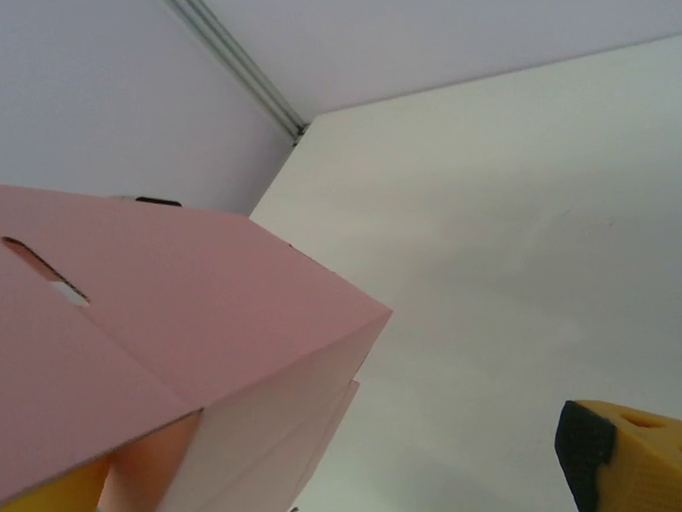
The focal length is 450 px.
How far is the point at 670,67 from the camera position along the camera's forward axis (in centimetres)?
43.0

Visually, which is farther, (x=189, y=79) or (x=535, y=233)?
(x=189, y=79)

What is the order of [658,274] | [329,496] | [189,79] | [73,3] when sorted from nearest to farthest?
[658,274] → [329,496] → [73,3] → [189,79]

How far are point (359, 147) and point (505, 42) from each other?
247 millimetres

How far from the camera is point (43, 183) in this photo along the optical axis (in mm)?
626

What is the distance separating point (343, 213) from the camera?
0.61 metres

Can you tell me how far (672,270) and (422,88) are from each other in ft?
1.48

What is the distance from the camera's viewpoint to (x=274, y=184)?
31.34 inches

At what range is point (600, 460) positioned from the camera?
0.08 metres

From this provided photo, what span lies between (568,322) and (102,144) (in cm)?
67.1

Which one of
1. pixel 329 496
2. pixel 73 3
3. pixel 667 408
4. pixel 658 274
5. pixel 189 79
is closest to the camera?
pixel 667 408

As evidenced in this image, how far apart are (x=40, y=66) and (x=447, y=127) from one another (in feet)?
1.87

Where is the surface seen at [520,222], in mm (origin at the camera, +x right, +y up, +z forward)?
(172, 32, 428)

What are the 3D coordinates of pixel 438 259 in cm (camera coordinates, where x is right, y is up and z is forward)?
(10.1, -0.4, 46.3)

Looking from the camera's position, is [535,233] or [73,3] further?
[73,3]

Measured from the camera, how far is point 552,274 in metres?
0.38

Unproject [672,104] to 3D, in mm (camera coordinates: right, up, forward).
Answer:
(300, 137, 405)

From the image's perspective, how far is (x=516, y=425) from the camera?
1.063ft

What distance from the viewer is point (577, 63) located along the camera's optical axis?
511 mm

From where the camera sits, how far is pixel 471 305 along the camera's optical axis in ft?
1.33

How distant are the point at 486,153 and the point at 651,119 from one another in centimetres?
15.8

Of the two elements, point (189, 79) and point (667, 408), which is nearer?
point (667, 408)

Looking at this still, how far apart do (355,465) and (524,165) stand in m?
0.34
